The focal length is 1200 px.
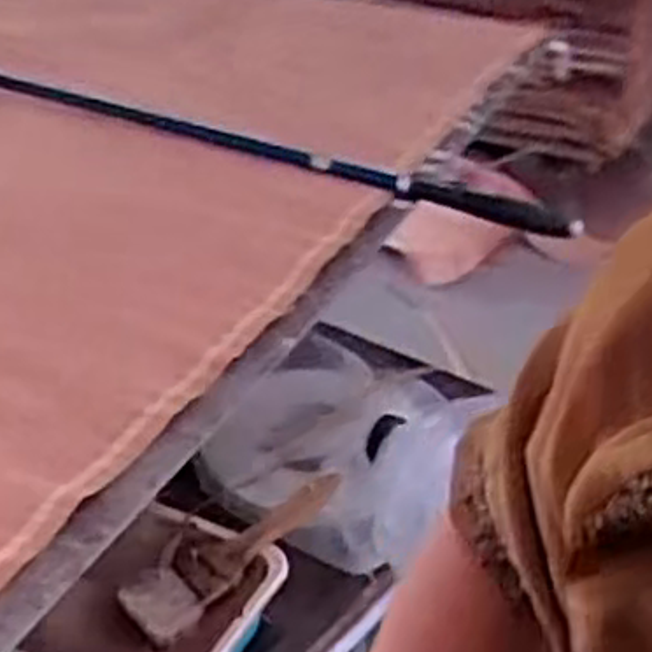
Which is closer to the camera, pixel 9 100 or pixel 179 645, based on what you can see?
pixel 179 645

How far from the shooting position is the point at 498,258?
8.302 feet

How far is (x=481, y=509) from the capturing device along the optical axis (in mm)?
435

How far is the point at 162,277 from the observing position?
97.9 centimetres

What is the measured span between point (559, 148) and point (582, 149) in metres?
0.064

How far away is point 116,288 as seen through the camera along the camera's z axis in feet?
3.152

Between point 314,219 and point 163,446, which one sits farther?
point 314,219

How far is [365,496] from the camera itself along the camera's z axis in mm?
934

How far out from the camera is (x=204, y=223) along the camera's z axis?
105.8 centimetres

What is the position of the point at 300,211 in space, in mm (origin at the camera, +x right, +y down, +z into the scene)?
(-24, -102, 1087)

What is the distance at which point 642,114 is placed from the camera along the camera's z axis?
2.865 meters

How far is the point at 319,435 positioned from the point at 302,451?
0.021 meters

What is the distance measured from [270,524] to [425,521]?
0.134m

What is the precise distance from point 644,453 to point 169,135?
37.87 inches

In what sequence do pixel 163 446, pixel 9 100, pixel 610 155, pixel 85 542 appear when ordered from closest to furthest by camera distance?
pixel 85 542 → pixel 163 446 → pixel 9 100 → pixel 610 155

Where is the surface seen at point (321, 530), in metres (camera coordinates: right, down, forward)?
(-0.003, 0.160, 0.937)

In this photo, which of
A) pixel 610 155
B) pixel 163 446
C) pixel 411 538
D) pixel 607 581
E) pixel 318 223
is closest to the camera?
pixel 607 581

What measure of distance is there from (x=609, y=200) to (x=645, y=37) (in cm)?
35.5

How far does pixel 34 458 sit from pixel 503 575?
1.420 ft

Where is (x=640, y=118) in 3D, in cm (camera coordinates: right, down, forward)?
(70.9, -46.8, 284.1)

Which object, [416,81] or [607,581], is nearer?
[607,581]

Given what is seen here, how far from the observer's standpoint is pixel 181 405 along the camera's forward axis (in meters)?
0.832

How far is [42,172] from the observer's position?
1.086 m
